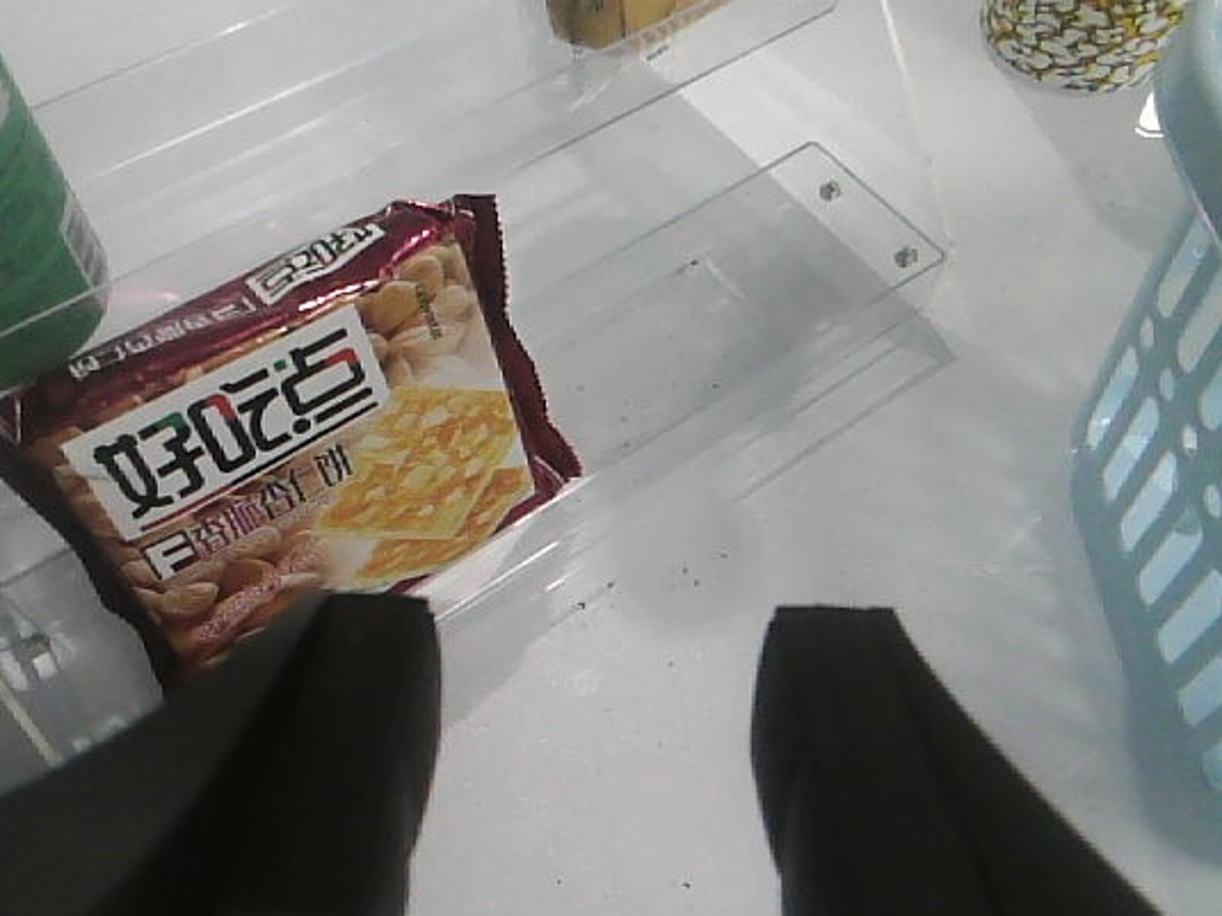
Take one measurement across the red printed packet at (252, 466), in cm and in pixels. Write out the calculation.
True span ≈ 13.4 cm
Edge pixels: (79, 552), (515, 337)
Span in the image = √((515 − 79)² + (552 − 337)²) = 486 px
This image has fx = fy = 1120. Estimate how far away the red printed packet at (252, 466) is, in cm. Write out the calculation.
Distance from the camera = focal length × true span / span in the image = 1120 × 13.4 / 486 = 30.9 cm
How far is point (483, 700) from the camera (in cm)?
36.9
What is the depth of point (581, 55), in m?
0.365
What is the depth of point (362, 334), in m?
0.304
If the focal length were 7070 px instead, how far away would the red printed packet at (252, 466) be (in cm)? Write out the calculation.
Distance from the camera = focal length × true span / span in the image = 7070 × 13.4 / 486 = 194.9 cm
